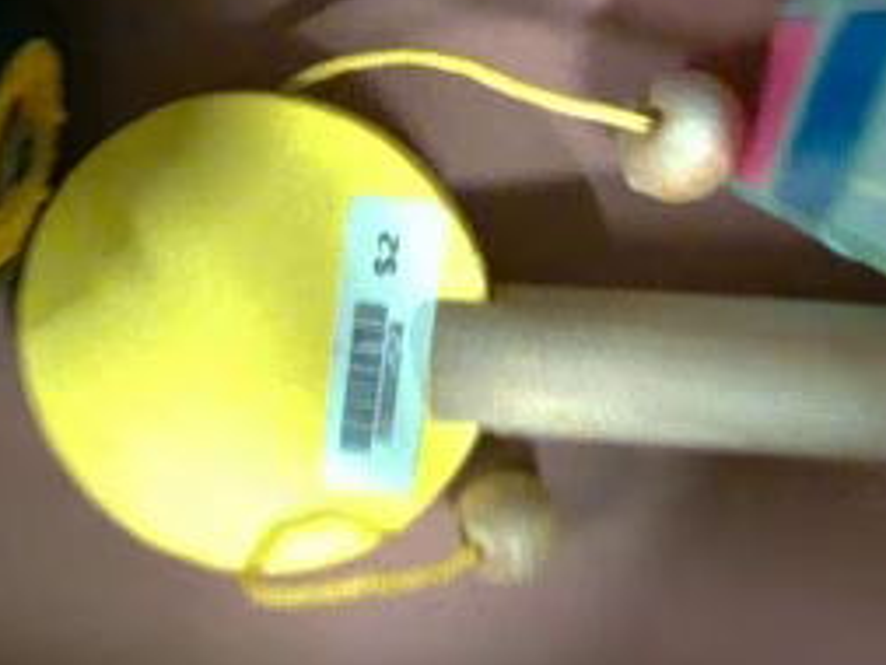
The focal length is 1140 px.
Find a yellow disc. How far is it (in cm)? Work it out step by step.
Pixel: (180, 281)
Opposite edges: (235, 569), (263, 94)
Size in pixels = sqrt((263 - 235)^2 + (569 - 94)^2) = 476 px
Actual size: about 5.1 cm
Distance from the camera = focal length * actual size / size in pixels = 1140 * 5.1 / 476 = 12.2 cm
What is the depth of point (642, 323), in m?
0.112
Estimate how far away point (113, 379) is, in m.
0.122
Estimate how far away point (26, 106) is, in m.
0.105
